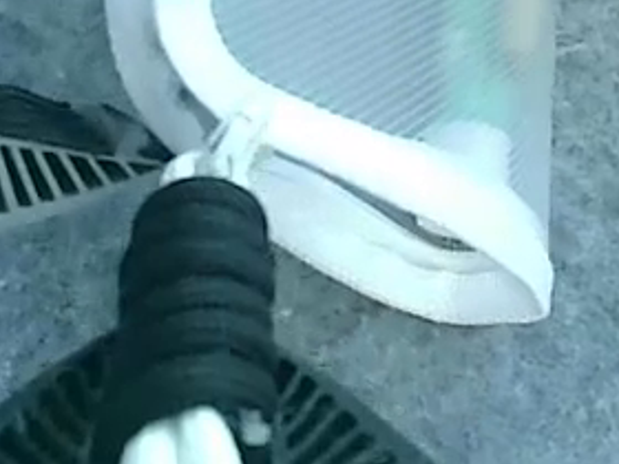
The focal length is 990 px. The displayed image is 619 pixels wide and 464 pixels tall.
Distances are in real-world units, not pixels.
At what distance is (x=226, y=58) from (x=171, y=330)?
7.3 centimetres

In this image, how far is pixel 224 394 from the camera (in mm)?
104

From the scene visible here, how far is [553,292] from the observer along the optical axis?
0.788ft

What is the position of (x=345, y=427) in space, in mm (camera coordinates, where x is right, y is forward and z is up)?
(4, 107, -20)

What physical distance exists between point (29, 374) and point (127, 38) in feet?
0.26

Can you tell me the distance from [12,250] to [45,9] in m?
0.06

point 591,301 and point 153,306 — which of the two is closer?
point 153,306

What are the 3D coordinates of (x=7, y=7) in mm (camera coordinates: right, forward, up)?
(-75, 241, 56)

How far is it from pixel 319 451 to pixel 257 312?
18mm

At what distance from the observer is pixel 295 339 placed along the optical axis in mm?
226

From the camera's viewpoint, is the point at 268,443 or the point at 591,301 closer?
the point at 268,443

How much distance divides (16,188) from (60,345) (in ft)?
0.23

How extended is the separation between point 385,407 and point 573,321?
0.165 feet

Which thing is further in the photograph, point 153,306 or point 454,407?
point 454,407

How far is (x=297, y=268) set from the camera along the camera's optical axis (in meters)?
0.23

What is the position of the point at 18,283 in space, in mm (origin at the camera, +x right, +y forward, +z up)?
(-64, 219, -12)

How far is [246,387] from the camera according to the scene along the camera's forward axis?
105 millimetres

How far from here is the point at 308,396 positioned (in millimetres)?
112

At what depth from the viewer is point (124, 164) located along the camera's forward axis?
0.554 feet

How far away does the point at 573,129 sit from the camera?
0.26 metres

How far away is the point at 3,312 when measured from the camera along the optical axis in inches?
8.51
